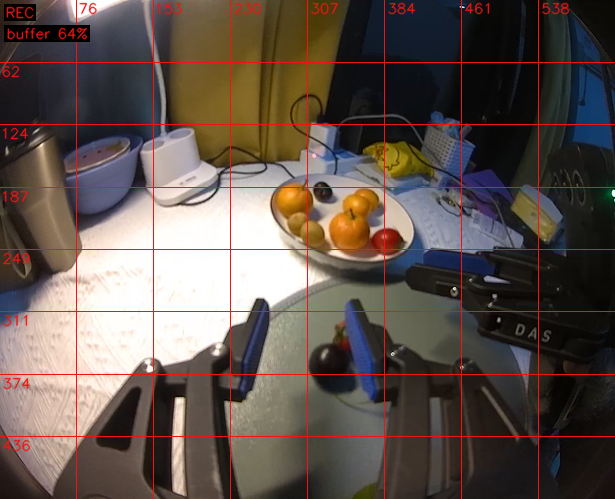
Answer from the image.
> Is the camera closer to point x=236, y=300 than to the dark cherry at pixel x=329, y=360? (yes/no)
no
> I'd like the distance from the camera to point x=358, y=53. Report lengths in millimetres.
355 mm, roughly.
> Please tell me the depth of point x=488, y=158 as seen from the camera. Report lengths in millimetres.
That's 754 mm.
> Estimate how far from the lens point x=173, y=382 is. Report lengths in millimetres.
Estimated at 61 mm.
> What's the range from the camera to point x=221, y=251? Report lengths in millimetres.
Approximately 236 mm.
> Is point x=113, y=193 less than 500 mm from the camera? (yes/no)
yes
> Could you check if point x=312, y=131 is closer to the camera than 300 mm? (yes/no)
no
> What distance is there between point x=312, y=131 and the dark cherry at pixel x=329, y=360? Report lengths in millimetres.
I'd say 378 mm.
